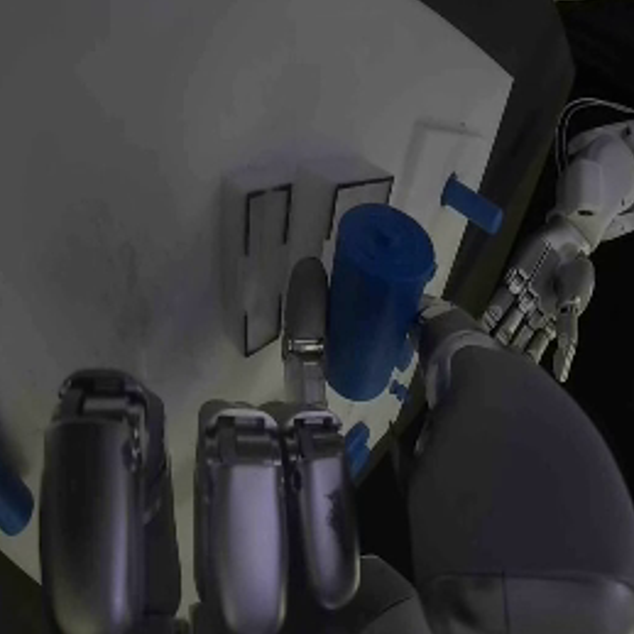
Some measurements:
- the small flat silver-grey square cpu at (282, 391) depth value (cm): small flat silver-grey square cpu not visible
- slotted white block position in the image: (268, 236)
